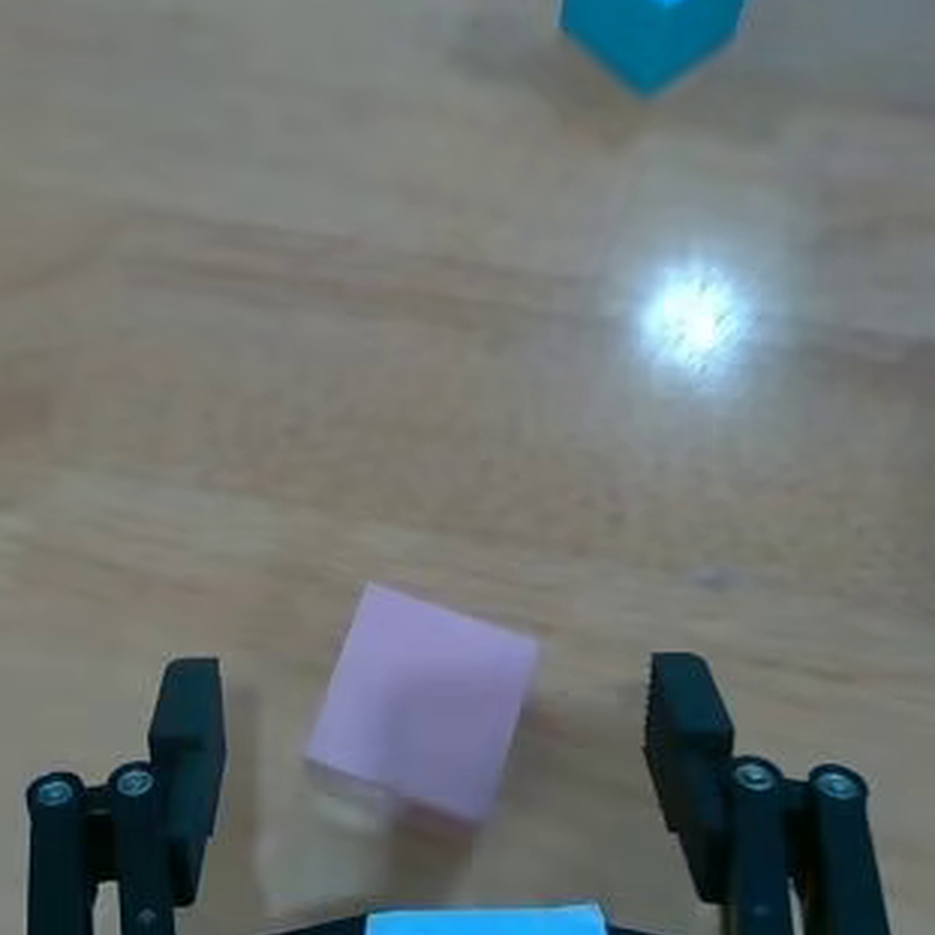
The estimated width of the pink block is 3 centimetres.
